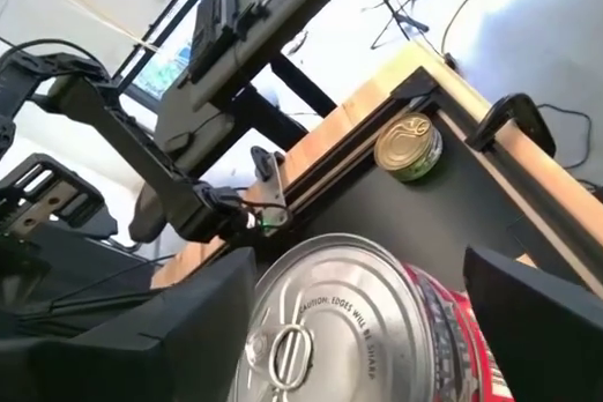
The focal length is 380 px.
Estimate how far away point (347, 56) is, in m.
2.432
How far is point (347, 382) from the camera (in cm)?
14.4
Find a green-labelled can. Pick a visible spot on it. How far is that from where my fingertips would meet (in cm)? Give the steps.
Where the fingertips would meet: at (365, 261), depth ≈ 10.9 cm
Green-labelled can: at (408, 146), depth ≈ 47.9 cm
Forward = object depth - fingertip depth = 47.9 - 10.9 = 37.0 cm
Right of the fingertips ≈ 9.1 cm
Down from the fingertips ≈ -8.4 cm
Total distance = √(forward² + right² + down²) = √(37.0² + 9.1² + (-8.4)²) = 39.0 cm
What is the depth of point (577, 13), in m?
1.471
